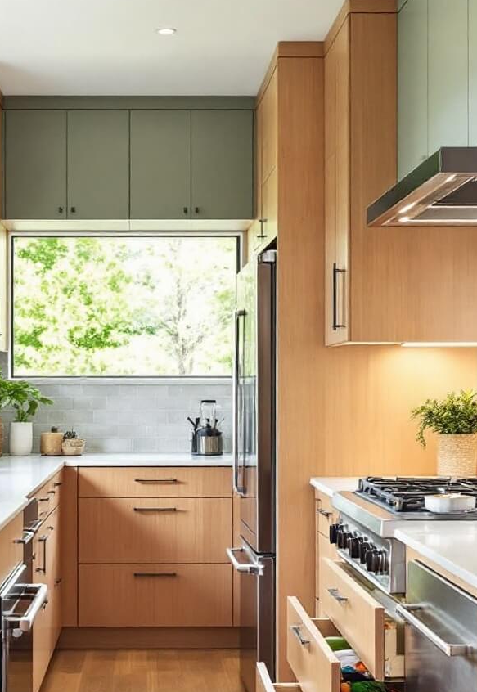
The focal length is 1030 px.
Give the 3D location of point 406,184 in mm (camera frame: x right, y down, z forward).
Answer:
(451, -434, 2868)

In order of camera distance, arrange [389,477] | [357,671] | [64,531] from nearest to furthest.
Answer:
[357,671] < [389,477] < [64,531]

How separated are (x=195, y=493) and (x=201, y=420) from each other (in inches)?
28.6

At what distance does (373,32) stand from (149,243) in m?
2.08

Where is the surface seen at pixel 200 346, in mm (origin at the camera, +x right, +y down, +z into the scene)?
(-205, 3, 5625)

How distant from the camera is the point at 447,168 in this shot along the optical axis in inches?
99.6

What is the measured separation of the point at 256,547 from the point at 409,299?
3.77 ft

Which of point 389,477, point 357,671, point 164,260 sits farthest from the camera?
point 164,260

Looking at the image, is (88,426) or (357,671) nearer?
(357,671)

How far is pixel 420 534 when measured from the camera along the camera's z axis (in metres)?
2.44

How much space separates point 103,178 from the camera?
5.08 m

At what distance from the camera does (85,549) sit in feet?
15.8

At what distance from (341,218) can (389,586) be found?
172cm

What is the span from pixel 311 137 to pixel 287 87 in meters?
0.23

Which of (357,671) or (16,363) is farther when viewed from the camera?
(16,363)

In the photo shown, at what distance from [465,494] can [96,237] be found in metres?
3.05

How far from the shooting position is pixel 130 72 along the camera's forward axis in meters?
4.74

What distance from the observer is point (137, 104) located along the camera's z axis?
16.7 ft

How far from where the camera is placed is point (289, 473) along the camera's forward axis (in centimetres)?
418

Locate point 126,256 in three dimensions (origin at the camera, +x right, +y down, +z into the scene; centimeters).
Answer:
(-61, -48, 562)

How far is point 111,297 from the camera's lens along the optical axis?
561 cm

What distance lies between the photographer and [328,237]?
4203 millimetres

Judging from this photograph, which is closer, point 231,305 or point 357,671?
point 357,671
